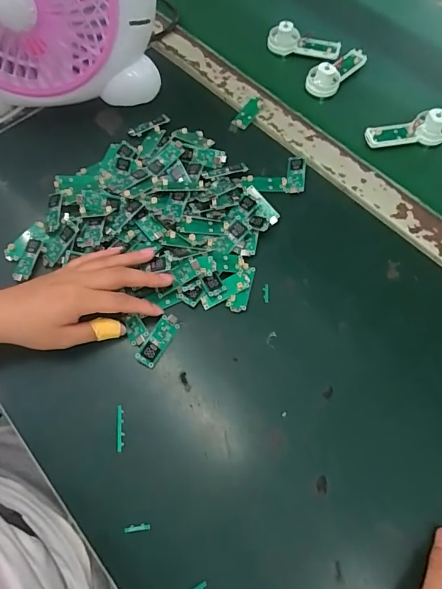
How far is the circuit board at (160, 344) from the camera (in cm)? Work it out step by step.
Edge pixels: (174, 316), (142, 364)
Physical size ≈ 5.3 cm
Size in pixels = √((174 − 142)² + (364 − 316)²) = 58 px
Focal length ≈ 410 px
Distance = focal length × physical size / size in pixels = 410 × 5.3 / 58 = 37.5 cm
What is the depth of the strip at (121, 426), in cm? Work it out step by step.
Edge pixels: (120, 405), (120, 453)
Physical size ≈ 4.0 cm
Size in pixels = 453 − 405 = 48 px
Distance = focal length × physical size / size in pixels = 410 × 4.0 / 48 = 34.2 cm
